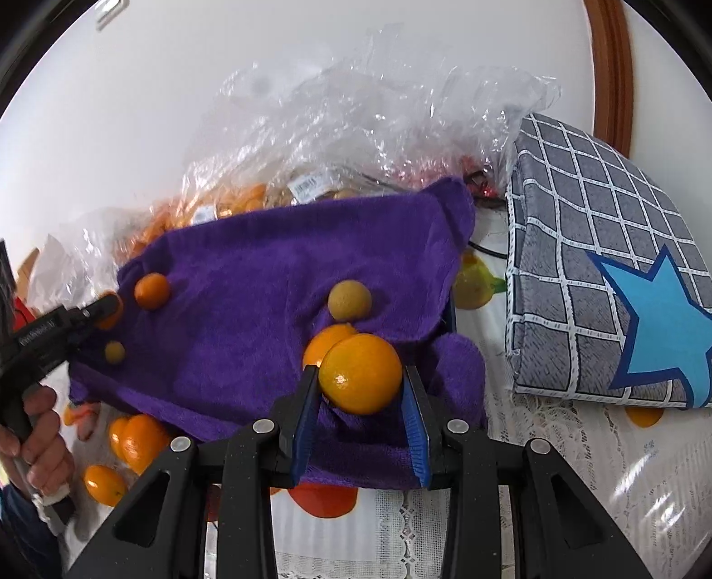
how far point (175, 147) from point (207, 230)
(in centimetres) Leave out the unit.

23.6

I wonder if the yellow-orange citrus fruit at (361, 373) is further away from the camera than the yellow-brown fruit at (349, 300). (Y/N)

N

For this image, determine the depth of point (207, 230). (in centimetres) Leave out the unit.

28.2

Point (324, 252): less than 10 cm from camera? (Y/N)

N

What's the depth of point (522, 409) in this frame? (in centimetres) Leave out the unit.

12.0

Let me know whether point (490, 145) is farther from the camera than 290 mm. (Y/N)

N

